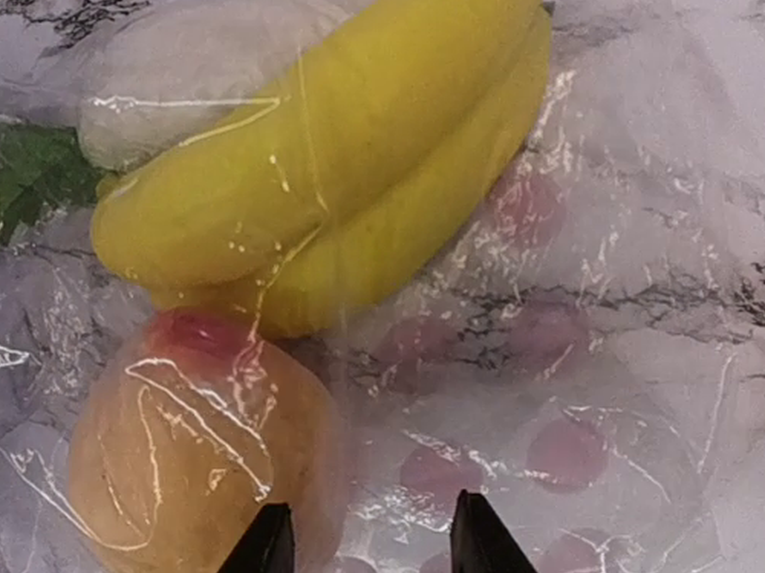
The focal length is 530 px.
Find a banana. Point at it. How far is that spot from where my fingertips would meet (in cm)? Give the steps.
Where the fingertips would meet: pixel (372, 520), depth ≈ 9.4 cm
Banana: pixel (357, 115), depth ≈ 10.5 cm
Forward = object depth - fingertip depth = 10.5 - 9.4 = 1.1 cm
Right of the fingertips ≈ -0.3 cm
Down from the fingertips ≈ -8.0 cm
Distance = √(forward² + right² + down²) = √(1.1² + (-0.3)² + (-8.0)²) = 8.1 cm
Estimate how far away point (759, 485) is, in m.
0.134
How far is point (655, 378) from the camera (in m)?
0.147
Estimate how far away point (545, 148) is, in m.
0.161
